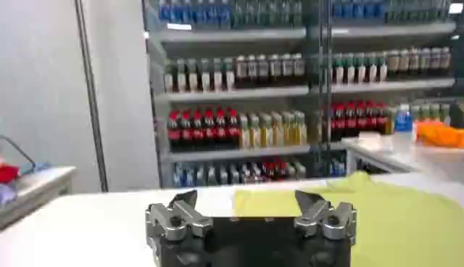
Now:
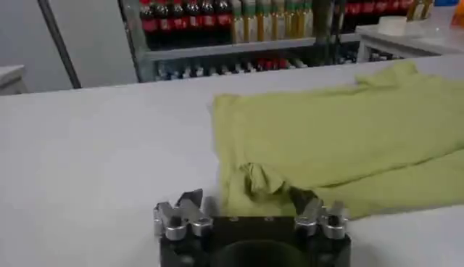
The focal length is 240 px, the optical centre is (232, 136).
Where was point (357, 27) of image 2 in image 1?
[342, 139]
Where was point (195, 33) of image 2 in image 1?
[210, 141]
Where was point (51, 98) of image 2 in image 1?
[99, 199]
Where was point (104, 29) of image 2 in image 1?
[136, 132]
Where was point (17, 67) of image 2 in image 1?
[70, 169]
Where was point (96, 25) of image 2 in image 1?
[130, 129]
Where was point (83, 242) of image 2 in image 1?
out of view
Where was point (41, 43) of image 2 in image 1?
[83, 142]
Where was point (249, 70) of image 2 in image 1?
[254, 171]
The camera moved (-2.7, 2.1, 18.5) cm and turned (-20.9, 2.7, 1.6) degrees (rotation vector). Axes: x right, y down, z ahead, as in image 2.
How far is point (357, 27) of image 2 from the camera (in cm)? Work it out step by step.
Same point in image 1: (342, 139)
Lens distortion: small
Corrected for the turn = (342, 139) rotated by (20.9, -2.7, -1.6) degrees = (334, 45)
Disparity in x = 334 − 357 = -23 px
Pixels from centre = 334 − 232 = 102 px
Depth = (focal length × move right − pixels from centre × move ahead) ÷ disparity = (240 × (-2.7) − 102 × 18.5) ÷ (-23) = (-648 − 1887) ÷ (-23) = -2535 ÷ (-23) = 110.2 cm
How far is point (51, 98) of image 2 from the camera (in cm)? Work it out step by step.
Same point in image 1: (99, 199)
Lens distortion: small
Corrected for the turn = (99, 199) rotated by (20.9, -2.7, -1.6) degrees = (89, 114)
Disparity in x = 89 − 51 = 38 px
Pixels from centre = 89 − 232 = -143 px
Depth = (focal length × move right − pixels from centre × move ahead) ÷ disparity = (240 × (-2.7) − (-143) × 18.5) ÷ 38 = (-648 − (-2645.5)) ÷ 38 = 1997.5 ÷ 38 = 52.6 cm
